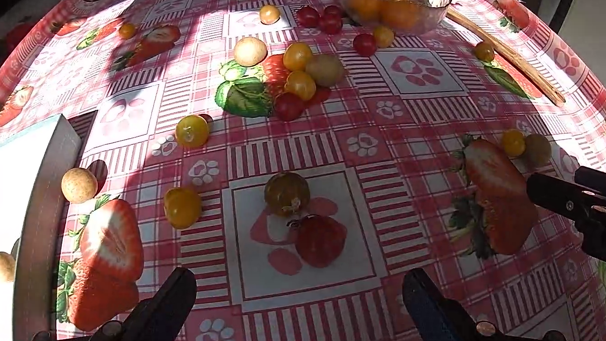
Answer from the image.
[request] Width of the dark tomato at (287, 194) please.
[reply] About 0.8 in.
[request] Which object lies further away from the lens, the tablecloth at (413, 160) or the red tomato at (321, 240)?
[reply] The tablecloth sits farther back.
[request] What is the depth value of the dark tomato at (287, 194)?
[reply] Roughly 5.1 in.
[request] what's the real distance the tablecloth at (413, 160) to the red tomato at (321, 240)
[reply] Estimated: 3.3 in.
